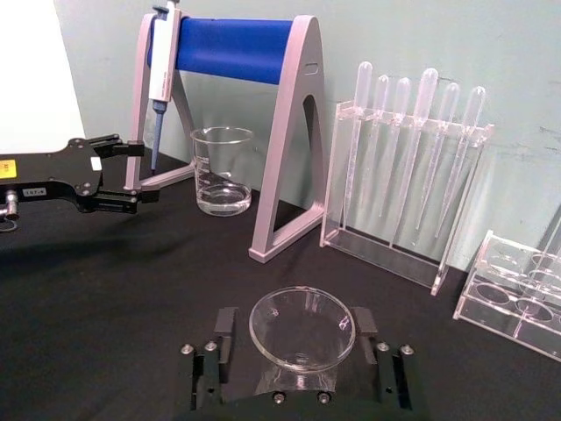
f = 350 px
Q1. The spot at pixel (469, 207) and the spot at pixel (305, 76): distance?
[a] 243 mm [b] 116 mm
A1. a

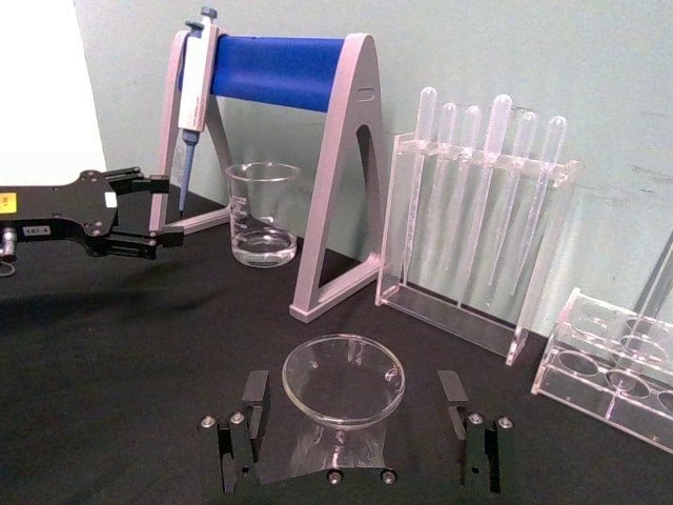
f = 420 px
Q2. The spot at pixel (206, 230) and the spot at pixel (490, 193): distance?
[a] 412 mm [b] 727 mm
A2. a

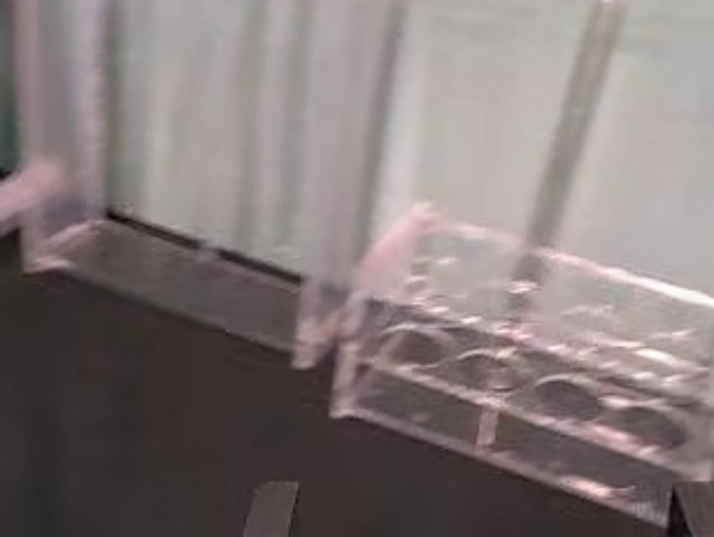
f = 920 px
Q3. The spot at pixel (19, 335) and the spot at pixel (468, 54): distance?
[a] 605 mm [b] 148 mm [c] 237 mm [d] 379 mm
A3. c

